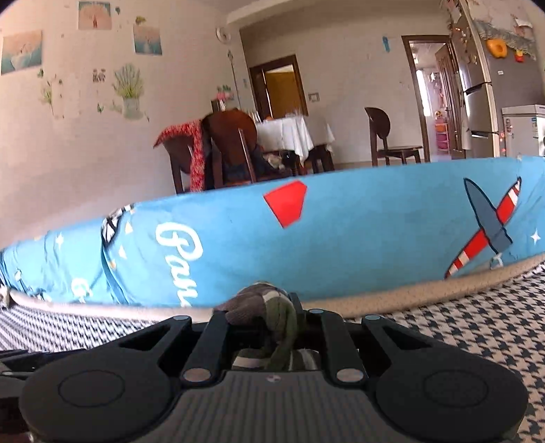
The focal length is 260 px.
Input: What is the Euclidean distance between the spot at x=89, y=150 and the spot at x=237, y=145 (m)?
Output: ~0.96 metres
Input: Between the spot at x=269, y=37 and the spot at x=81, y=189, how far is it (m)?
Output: ~3.75 metres
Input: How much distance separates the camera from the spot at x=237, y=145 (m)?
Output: ~1.44 metres
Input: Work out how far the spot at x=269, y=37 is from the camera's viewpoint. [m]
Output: ~3.49 metres
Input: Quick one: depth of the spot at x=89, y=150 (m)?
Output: ~1.31 metres
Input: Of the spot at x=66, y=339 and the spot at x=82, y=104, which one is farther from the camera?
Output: the spot at x=82, y=104
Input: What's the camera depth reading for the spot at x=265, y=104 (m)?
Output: ~3.96 metres
